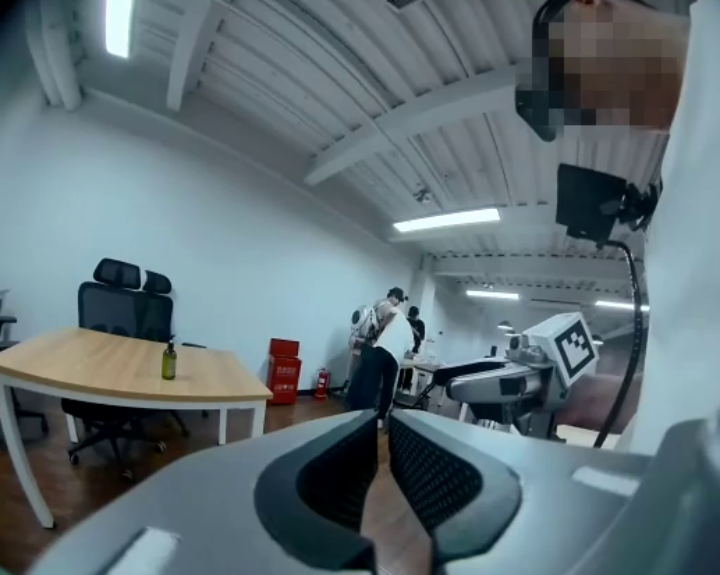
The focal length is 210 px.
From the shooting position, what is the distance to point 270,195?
5.911 feet

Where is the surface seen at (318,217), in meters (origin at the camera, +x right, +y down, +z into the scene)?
(-0.428, -0.705, 2.125)

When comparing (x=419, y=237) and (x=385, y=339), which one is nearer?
(x=385, y=339)

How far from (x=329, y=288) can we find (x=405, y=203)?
1.32 m

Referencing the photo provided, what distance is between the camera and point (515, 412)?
0.527 ft

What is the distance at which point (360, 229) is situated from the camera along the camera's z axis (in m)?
2.48

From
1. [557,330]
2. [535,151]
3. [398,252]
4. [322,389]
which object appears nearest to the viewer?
[557,330]

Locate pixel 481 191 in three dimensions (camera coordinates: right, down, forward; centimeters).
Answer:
(116.7, -99.4, 181.9)

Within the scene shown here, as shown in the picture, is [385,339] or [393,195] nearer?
[385,339]

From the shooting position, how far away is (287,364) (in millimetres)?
1818

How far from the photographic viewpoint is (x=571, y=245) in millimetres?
1960

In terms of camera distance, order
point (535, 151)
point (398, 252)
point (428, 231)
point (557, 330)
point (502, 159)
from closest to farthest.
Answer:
1. point (557, 330)
2. point (535, 151)
3. point (502, 159)
4. point (428, 231)
5. point (398, 252)

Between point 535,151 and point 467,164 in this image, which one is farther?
point 467,164

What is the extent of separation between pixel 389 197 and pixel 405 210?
307 millimetres

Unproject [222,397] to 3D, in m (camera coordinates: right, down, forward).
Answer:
(-0.477, 0.353, 0.603)

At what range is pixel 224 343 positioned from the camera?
63.14 inches

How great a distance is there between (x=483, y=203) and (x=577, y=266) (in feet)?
5.95

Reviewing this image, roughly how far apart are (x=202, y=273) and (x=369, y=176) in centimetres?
175.8

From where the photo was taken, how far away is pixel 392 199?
2375mm

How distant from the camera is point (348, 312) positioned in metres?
2.45

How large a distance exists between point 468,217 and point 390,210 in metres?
1.09

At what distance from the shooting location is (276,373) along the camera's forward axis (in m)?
1.75

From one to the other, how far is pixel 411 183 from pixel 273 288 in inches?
66.07
